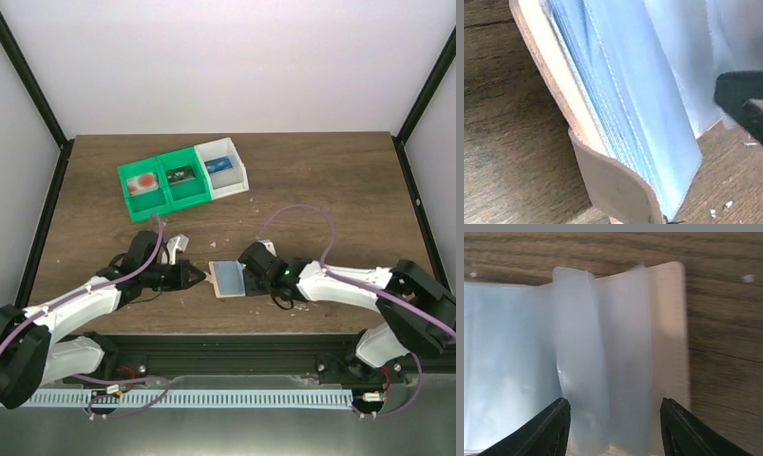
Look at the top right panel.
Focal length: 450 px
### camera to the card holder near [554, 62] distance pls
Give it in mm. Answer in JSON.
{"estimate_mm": 139}

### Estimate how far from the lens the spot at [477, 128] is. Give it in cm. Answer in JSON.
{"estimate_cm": 15}

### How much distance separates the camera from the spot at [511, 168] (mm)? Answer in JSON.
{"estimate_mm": 162}

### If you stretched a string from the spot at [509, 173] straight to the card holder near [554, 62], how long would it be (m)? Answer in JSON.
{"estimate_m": 0.05}

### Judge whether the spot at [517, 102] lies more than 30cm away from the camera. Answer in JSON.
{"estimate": false}

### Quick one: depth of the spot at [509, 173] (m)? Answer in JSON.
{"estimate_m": 0.16}

